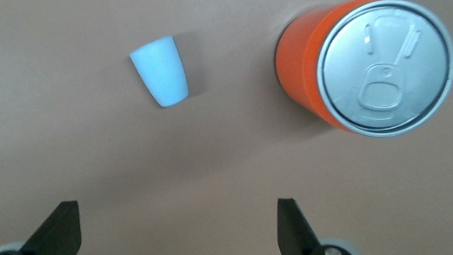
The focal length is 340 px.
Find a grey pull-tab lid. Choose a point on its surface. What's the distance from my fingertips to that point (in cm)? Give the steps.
Where the fingertips would meet: pixel (179, 204), depth ≈ 16.4 cm
Grey pull-tab lid: pixel (385, 70), depth ≈ 39.8 cm
Ahead = object depth − fingertip depth = 39.8 − 16.4 = 23.4 cm
Right of the fingertips ≈ 23.0 cm
Down from the fingertips ≈ -7.4 cm
Straight-line distance = √(ahead² + right² + down²) = √(23.4² + 23.0² + (-7.4)²) = 33.6 cm
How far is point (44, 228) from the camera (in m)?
0.161
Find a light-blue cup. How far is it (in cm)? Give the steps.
Position in the image: (157, 63)
Edges: (149, 43), (178, 102)
Apparent size = √((178 − 149)² + (102 − 43)²) = 66 px
Real size ≈ 10.8 cm
Depth = focal length × real size / apparent size = 340 × 10.8 / 66 = 55.6 cm
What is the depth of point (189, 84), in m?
0.607
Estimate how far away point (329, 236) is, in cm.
64.2
